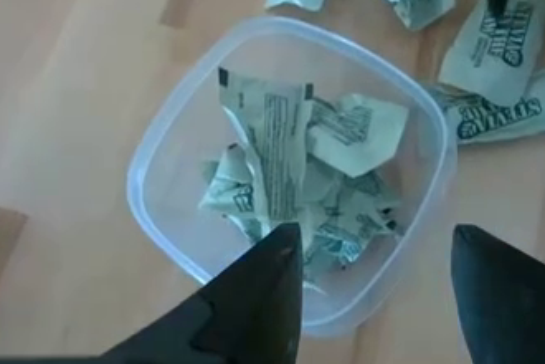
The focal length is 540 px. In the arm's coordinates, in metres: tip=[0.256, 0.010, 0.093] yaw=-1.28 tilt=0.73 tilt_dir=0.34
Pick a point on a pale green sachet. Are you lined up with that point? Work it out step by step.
Pale green sachet: pixel (496, 50)
Where the gripper would land if lowered vertically: (370, 300)
Gap right in the picture ~ 0.051 m
Gap up in the picture ~ 0.093 m
Picture right, in the arm's axes = (cos(yaw), sin(yaw)) = (cos(-1.28), sin(-1.28)) = (0.287, -0.958)
Picture up, in the arm's axes = (-sin(yaw), cos(yaw)) = (0.958, 0.287)
Move = gap right * picture right + gap up * picture up = 0.051 * (0.287, -0.958) + 0.093 * (0.958, 0.287) = (0.104, -0.022) m
Goal = tip + move = (0.256, 0.010) + (0.104, -0.022) = (0.360, -0.012) m
Length of the move = sqrt(0.104**2 + (-0.022)**2) = 0.106 m
Lined up (within 0.02 m)? 0.106 >= 0.02, so no
